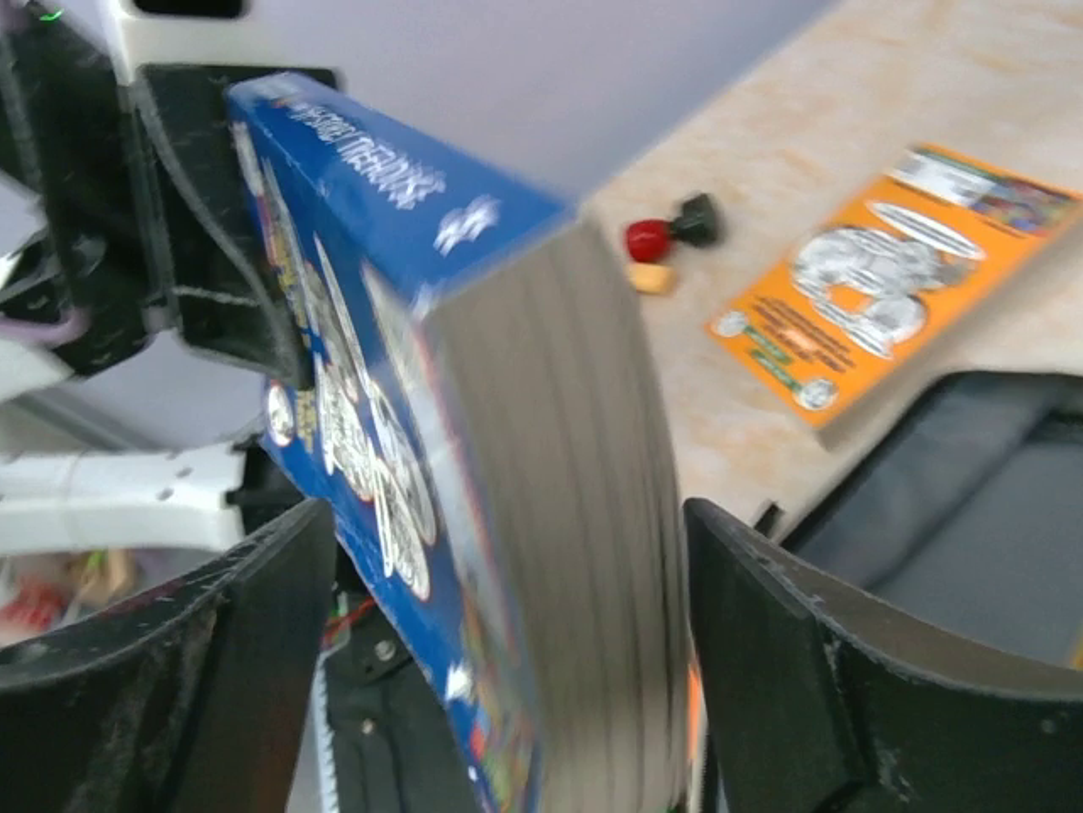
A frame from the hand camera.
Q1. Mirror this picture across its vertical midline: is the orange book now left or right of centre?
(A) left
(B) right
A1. A

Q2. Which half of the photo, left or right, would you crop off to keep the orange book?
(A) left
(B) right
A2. A

